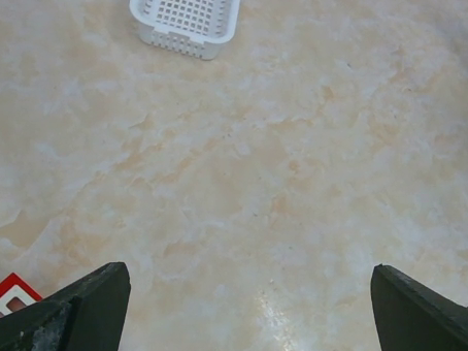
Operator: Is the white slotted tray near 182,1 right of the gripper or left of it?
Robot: The side of the gripper that the white slotted tray near 182,1 is on is the left.
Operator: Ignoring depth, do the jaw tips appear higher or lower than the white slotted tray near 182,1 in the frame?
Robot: The jaw tips are lower in the frame.
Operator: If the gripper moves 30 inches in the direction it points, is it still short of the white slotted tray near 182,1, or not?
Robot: no
